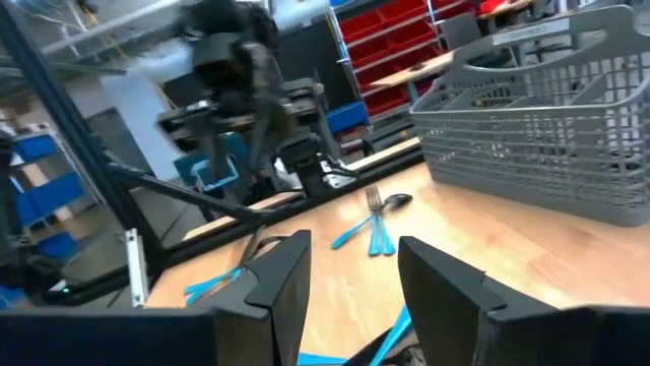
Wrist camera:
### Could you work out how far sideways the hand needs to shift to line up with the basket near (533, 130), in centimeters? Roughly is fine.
22 cm to the right

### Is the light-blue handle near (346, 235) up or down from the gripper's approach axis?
down

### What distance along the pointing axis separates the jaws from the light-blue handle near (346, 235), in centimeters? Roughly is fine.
36 cm

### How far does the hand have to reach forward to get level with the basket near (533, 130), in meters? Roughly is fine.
0.27 m

